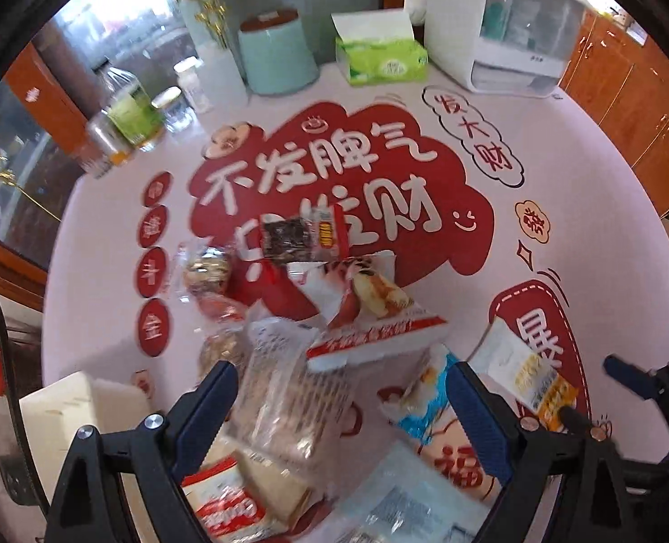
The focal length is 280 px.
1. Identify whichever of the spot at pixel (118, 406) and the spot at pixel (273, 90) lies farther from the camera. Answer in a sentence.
Of the spot at pixel (118, 406) and the spot at pixel (273, 90), the camera is farther from the spot at pixel (273, 90).
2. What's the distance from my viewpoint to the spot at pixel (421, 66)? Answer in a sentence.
Relative to the camera, the spot at pixel (421, 66) sits at a depth of 33.3 cm.
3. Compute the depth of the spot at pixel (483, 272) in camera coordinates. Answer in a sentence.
From where the picture was taken, the spot at pixel (483, 272) is about 23.8 cm away.
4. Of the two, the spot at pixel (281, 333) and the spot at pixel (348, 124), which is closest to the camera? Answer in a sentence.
Out of the spot at pixel (281, 333) and the spot at pixel (348, 124), closest to the camera is the spot at pixel (281, 333).
